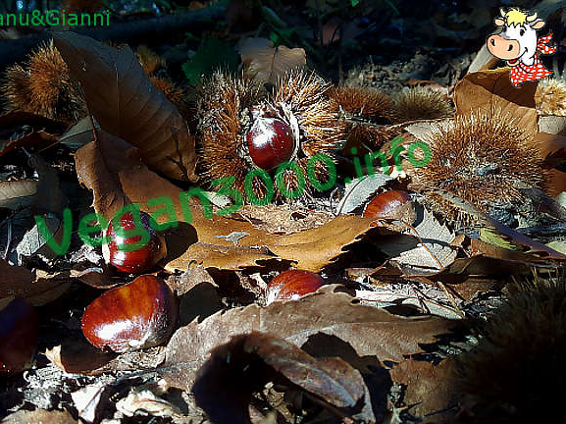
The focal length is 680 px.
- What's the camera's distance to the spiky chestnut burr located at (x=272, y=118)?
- roughly 30.1 cm
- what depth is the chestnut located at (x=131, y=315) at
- roughly 22.0 cm
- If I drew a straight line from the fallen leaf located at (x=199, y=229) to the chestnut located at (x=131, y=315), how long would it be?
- roughly 5.9 cm
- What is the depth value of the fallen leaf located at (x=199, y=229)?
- roughly 26.9 cm
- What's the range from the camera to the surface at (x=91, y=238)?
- roughly 27.7 cm
